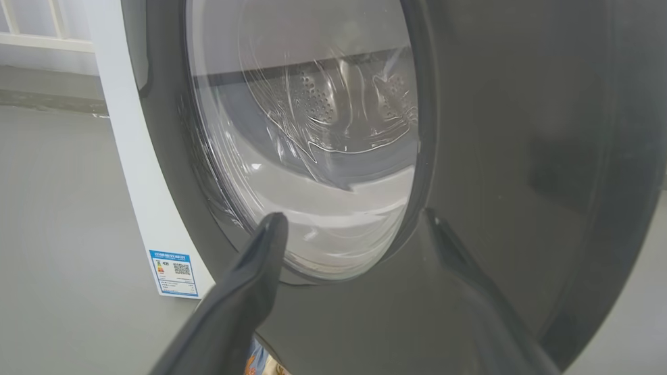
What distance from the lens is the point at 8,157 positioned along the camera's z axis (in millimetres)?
995

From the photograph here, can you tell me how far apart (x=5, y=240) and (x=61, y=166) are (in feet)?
1.02

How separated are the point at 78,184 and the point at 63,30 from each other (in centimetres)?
61.2

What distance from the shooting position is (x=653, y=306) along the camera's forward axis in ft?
2.33

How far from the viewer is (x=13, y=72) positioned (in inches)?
50.57

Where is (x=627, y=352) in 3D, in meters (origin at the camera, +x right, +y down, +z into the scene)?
(0.570, 0.324, 0.613)

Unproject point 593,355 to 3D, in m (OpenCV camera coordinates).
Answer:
(0.490, 0.320, 0.607)

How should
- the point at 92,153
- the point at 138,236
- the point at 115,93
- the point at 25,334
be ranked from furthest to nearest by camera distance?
1. the point at 92,153
2. the point at 138,236
3. the point at 25,334
4. the point at 115,93

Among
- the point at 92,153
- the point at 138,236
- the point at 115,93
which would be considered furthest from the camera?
the point at 92,153

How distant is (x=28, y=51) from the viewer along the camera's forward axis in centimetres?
124.0

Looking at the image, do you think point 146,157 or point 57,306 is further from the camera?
point 57,306

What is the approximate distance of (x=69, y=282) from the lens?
2.191 feet

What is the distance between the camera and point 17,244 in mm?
733

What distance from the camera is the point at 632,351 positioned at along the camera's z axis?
2.020 ft

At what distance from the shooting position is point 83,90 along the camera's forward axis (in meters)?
1.23

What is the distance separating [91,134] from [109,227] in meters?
0.54

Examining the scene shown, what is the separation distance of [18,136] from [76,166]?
1.007 ft

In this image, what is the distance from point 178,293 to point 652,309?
999 millimetres

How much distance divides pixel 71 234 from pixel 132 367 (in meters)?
0.39

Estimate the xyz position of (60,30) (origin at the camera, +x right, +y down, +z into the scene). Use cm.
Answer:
(-92.4, -53.2, 113.1)

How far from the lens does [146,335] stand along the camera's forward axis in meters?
0.60

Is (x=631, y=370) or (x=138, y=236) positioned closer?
(x=631, y=370)

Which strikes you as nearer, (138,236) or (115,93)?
(115,93)
